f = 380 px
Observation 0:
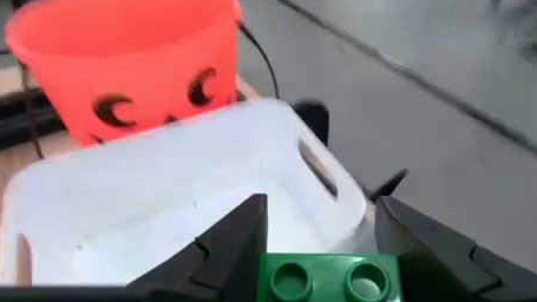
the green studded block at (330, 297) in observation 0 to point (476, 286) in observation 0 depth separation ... 24 mm
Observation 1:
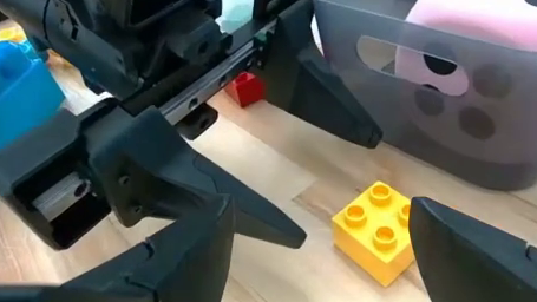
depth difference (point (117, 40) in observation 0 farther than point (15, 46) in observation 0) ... 101 mm
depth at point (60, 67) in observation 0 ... 255 mm
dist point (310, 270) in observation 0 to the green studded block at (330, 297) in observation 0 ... 7 mm
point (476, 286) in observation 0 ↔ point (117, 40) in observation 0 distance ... 373 mm
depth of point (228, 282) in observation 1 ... 176 mm
